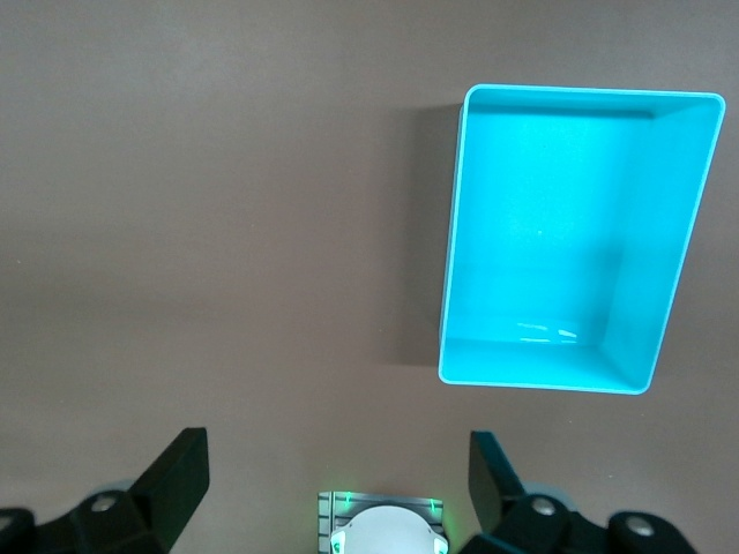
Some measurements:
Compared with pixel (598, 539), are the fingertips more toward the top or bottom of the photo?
top

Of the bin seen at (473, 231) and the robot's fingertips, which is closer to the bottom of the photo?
the robot's fingertips

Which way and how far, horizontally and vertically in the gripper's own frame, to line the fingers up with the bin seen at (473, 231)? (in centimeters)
right 14.2 centimeters; up 7.3 centimeters

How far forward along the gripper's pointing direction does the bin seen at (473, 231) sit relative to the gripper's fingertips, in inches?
16.1 inches

